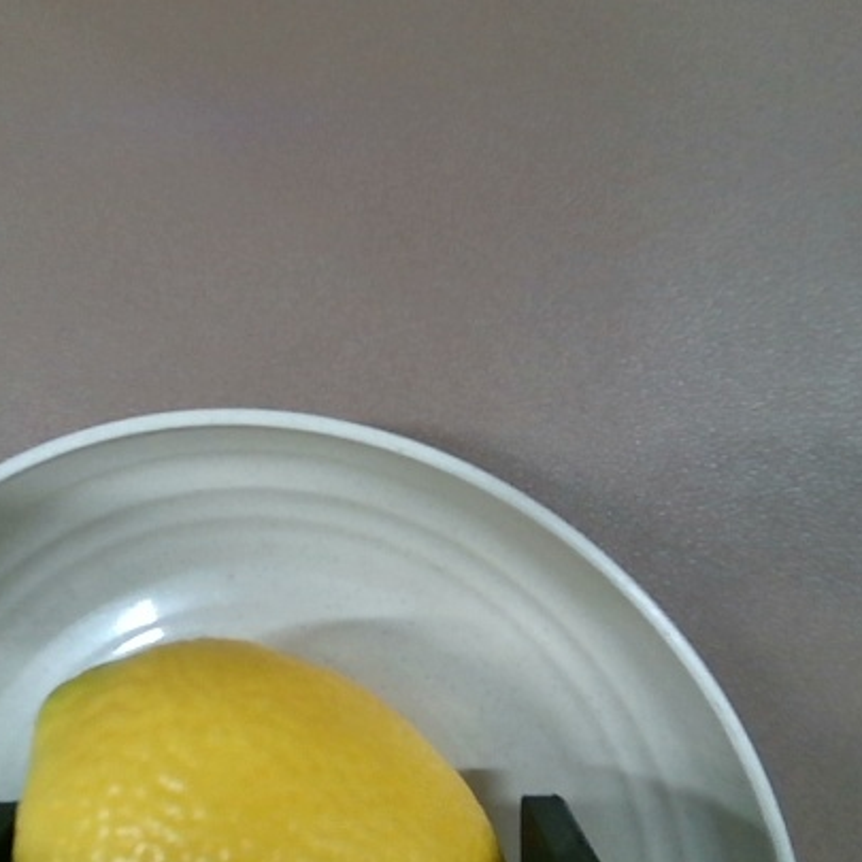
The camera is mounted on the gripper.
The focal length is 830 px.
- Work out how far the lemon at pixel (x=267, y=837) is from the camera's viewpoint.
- 113 millimetres.
